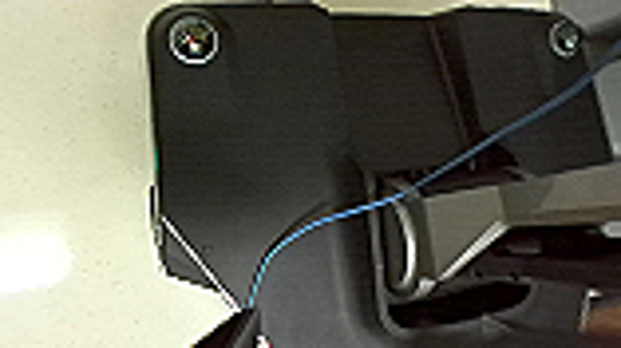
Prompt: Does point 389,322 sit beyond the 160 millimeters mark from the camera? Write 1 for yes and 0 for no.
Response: 1

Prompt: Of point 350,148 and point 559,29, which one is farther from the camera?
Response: Point 559,29.

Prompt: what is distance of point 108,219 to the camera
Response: Approx. 641 millimeters.

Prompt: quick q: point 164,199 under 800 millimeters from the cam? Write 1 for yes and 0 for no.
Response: 1

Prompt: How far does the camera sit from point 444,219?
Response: Approx. 321 millimeters.

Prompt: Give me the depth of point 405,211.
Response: Approx. 354 millimeters.

